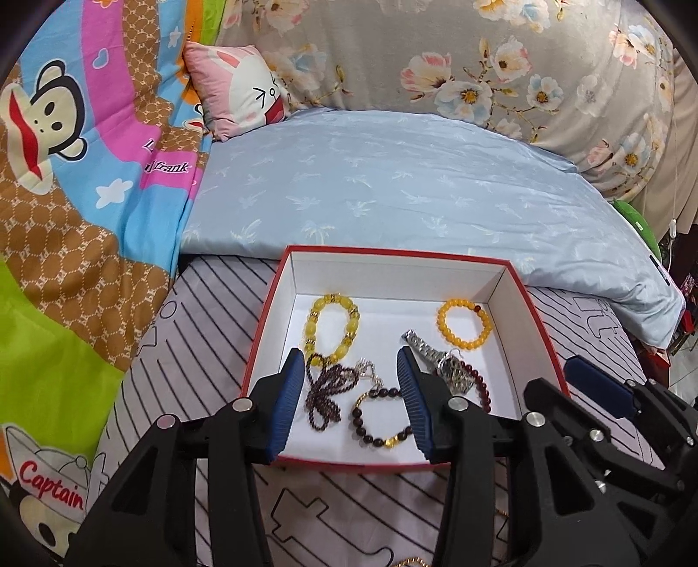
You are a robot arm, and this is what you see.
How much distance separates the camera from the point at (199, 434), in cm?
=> 6.5 cm
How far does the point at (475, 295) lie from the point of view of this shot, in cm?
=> 27.9 cm
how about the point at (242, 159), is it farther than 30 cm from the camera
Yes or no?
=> yes
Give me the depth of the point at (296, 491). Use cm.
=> 14.8 cm
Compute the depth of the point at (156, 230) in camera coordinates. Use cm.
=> 28.5 cm
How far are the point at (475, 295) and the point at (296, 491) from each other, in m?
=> 0.261 m
